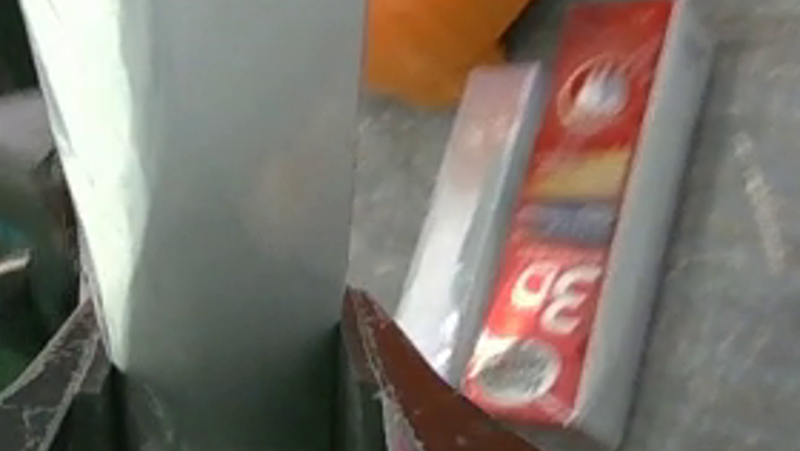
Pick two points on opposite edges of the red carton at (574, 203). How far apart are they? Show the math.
Actual size: about 6.4 cm
Edge pixels: (521, 191), (671, 227)
Apparent size = sqrt((671 - 521)^2 + (227 - 191)^2) = 154 px
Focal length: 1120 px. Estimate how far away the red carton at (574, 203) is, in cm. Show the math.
Distance = focal length * actual size / apparent size = 1120 * 6.4 / 154 = 46.5 cm
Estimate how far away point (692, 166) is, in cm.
48.9
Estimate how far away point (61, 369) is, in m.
0.111
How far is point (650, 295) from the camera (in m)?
0.463
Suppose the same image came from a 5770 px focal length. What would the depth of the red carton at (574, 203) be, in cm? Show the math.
Distance = focal length * actual size / apparent size = 5770 * 6.4 / 154 = 239.8 cm
